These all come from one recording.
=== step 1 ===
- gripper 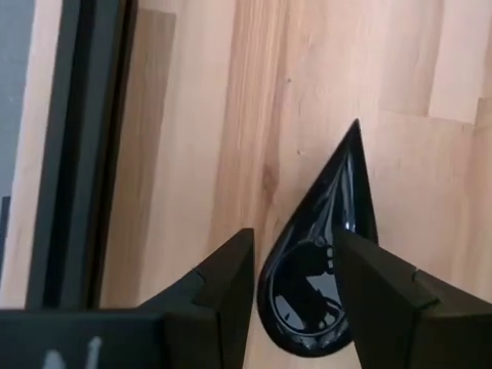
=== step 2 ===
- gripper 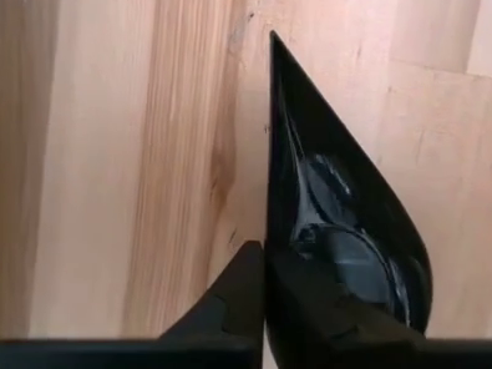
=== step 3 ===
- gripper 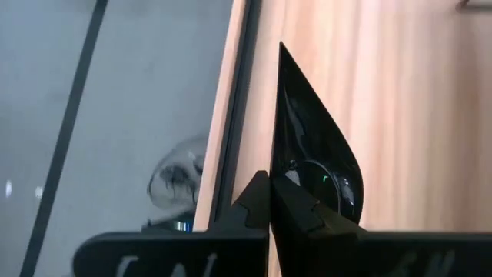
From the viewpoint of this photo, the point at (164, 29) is 131.1 cm away.
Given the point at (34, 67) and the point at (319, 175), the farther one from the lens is the point at (34, 67).
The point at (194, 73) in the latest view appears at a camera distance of 124.9 cm.
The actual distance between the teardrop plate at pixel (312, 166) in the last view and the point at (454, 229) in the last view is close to 26.5 cm.
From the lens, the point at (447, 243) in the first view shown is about 14.2 cm away.
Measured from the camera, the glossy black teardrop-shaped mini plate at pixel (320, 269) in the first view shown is 12.6 cm away.
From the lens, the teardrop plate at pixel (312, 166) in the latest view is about 11.0 cm away.
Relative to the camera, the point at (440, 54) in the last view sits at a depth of 30.3 cm.
